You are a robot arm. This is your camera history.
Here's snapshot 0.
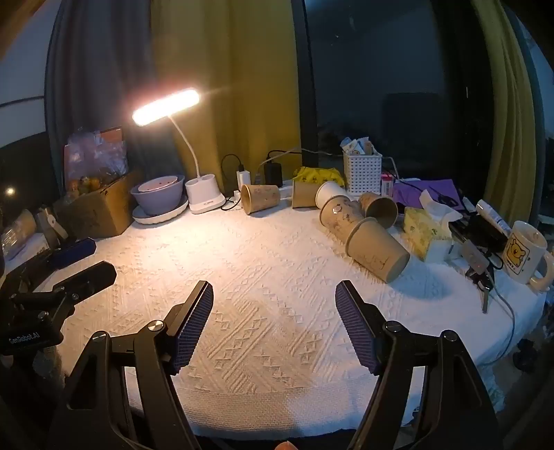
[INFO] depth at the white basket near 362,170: 527 millimetres
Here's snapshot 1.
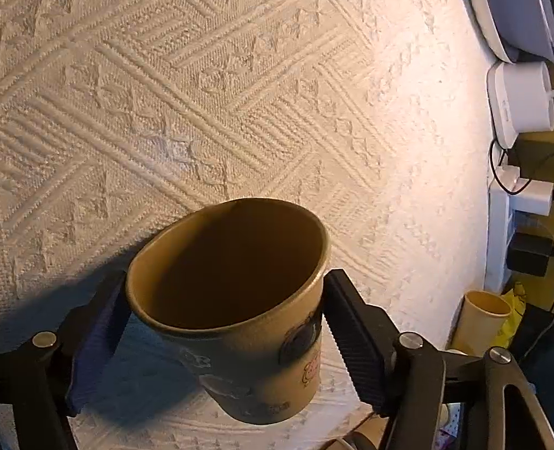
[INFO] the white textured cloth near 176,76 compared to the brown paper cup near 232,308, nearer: The white textured cloth
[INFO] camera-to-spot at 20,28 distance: 79 millimetres
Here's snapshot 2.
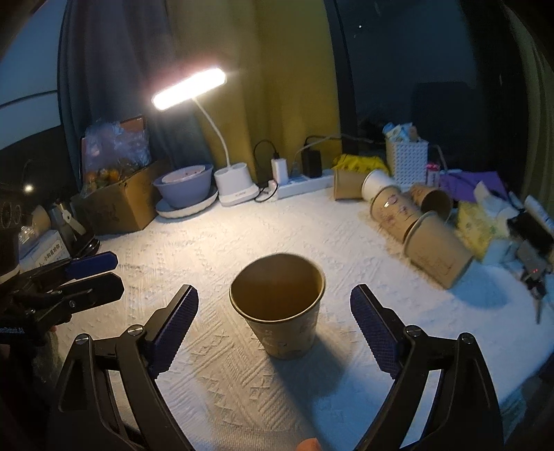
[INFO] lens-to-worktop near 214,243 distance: 377 millimetres
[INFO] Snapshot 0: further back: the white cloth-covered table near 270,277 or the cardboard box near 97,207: The cardboard box
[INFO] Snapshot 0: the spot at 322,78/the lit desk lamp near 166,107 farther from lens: The spot at 322,78
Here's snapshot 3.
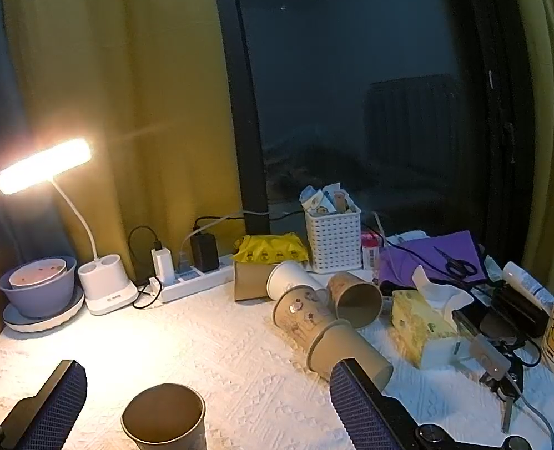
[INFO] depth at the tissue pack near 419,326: 392 millimetres
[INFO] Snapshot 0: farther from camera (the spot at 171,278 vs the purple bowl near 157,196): The purple bowl near 157,196
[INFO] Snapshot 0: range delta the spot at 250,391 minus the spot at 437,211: -139 millimetres
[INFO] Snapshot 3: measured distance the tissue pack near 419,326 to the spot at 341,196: 319 millimetres
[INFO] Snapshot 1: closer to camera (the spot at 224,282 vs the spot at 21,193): The spot at 21,193
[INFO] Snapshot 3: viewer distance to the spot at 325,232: 638 millimetres
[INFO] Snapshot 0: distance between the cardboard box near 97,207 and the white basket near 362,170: 713 millimetres
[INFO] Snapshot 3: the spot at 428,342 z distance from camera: 364 millimetres
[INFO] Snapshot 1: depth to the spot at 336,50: 167 millimetres
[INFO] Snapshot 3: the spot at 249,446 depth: 289 millimetres
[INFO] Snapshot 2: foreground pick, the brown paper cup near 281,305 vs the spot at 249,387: The spot at 249,387
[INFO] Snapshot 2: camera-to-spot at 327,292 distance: 243 millimetres
